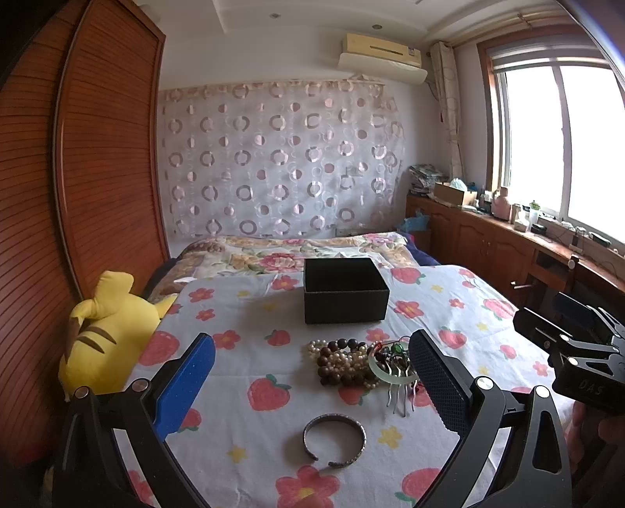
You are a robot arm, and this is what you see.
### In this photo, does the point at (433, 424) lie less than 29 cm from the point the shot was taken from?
Yes.

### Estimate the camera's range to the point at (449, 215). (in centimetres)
167.9 cm.

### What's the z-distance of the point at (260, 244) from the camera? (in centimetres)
144.8 cm.

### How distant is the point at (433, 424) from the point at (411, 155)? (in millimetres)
2460 mm.

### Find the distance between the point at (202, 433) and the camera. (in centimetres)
18.5 cm.

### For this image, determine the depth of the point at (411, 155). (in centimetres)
210.2 cm.

